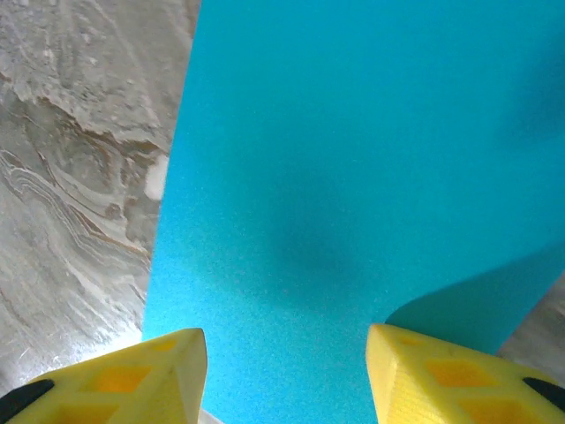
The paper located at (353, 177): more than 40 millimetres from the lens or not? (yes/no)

Yes

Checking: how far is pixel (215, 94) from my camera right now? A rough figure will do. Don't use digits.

Ninety-four millimetres

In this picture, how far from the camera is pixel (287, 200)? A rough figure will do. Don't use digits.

Ninety-two millimetres

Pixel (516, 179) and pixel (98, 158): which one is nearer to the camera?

Pixel (516, 179)

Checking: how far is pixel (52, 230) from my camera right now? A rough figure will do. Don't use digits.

One hundred fifty-eight millimetres

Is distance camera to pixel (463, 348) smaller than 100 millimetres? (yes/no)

Yes

